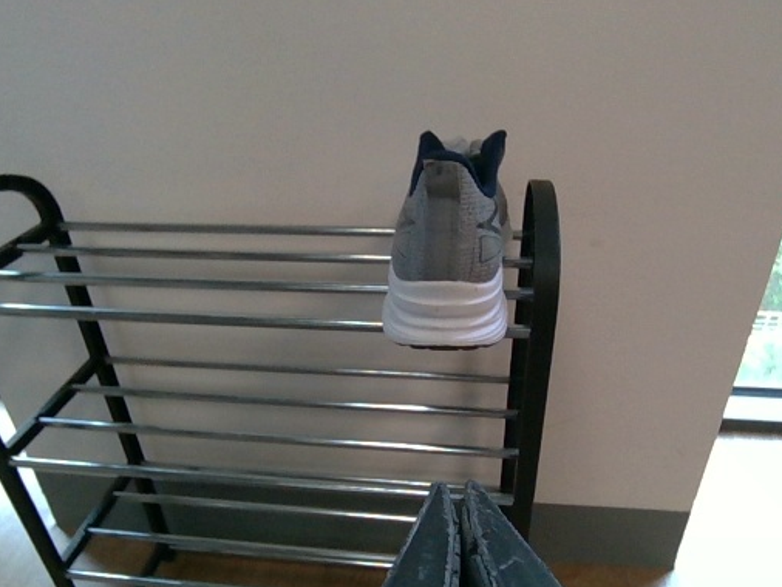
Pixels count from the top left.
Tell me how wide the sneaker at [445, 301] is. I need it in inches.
Around 2.9 inches
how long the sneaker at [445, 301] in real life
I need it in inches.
Around 4.7 inches
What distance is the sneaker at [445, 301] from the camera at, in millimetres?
Around 374 millimetres
